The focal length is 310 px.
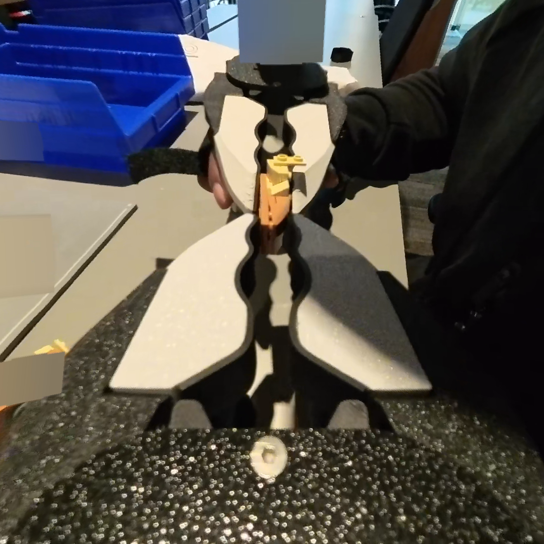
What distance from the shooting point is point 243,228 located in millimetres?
113

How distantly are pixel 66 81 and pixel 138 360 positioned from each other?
325 mm

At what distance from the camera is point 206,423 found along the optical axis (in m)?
0.059

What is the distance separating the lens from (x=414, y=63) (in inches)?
52.23

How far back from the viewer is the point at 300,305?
8.3 cm

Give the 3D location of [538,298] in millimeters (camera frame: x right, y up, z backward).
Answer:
(145, -13, -171)

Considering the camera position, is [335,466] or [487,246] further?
[487,246]

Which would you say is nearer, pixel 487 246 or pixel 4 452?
pixel 4 452

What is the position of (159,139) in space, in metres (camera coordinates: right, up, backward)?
(-0.146, 0.174, -0.392)

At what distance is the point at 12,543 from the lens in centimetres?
4.4

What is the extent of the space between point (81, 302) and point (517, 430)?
0.263m

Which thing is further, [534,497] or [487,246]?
[487,246]

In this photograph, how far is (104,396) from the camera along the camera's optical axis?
2.52 inches

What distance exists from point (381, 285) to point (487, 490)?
4.8 centimetres

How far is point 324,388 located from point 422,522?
2.8 centimetres

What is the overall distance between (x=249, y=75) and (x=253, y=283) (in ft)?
0.541

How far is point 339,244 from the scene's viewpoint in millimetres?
106

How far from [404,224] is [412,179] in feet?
1.454

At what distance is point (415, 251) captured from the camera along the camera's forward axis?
1347 millimetres

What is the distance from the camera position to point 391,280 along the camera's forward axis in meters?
0.093

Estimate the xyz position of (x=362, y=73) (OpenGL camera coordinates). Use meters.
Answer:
(0.225, 0.495, -0.727)
